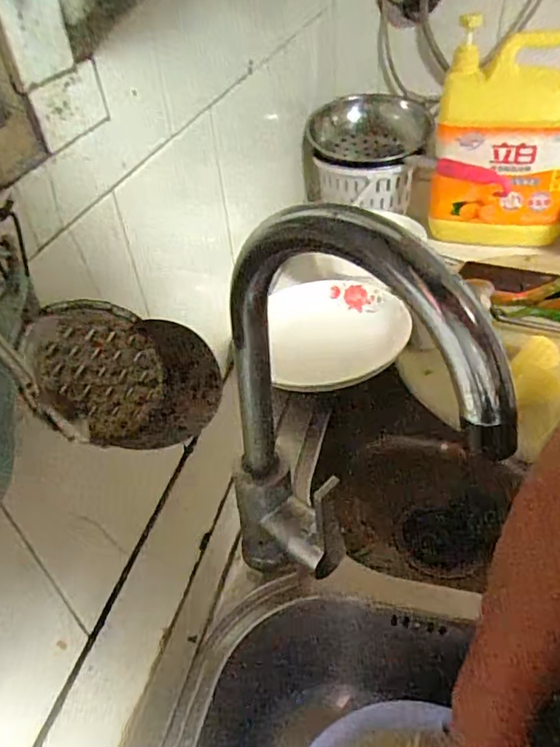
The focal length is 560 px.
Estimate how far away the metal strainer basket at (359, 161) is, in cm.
86.7
